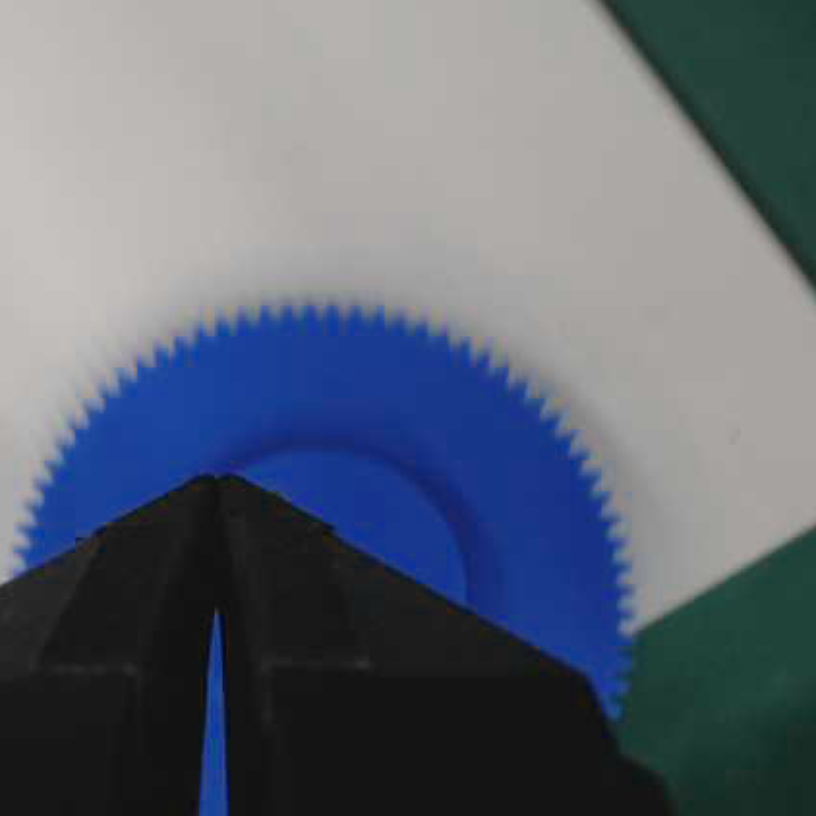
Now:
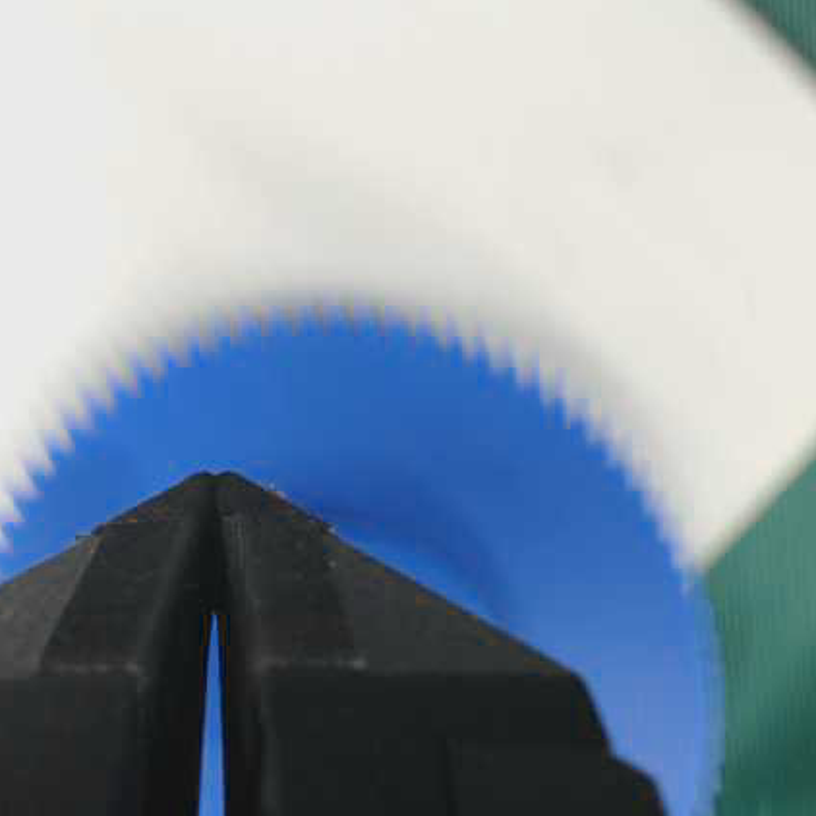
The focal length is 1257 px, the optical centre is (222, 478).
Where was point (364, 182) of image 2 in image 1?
[477, 306]
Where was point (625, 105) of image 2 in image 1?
[686, 299]
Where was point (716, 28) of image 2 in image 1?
[767, 261]
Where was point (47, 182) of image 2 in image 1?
[243, 247]
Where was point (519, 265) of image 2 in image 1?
[578, 394]
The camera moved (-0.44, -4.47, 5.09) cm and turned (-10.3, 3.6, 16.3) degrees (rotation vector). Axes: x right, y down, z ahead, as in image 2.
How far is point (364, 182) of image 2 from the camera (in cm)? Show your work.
Match in image 1: (477, 306)
Lens distortion: small
With the camera's turn undone = (477, 306) rotated by (10.3, -3.6, -16.3) degrees = (313, 16)
Disparity in y = 16 - 182 = -166 px
Pixels from centre = 16 - 478 = -462 px
Depth = (focal length * move down - pixels from centre * move ahead) / disparity = (1257 * (-4.47) - (-462) * 5.09) / (-166) = (-5618.79 - (-2351.58)) / (-166) = -3267.21 / (-166) = 19.7 cm
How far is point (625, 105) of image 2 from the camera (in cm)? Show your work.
Match in image 1: (686, 299)
Lens distortion: small
With the camera's turn undone = (686, 299) rotated by (10.3, -3.6, -16.3) degrees = (517, -50)
Disparity in y = -50 - 105 = -155 px
Pixels from centre = -50 - 478 = -528 px
Depth = (focal length * move down - pixels from centre * move ahead) / disparity = (1257 * (-4.47) - (-528) * 5.09) / (-155) = (-5618.79 - (-2687.52)) / (-155) = -2931.27 / (-155) = 18.9 cm
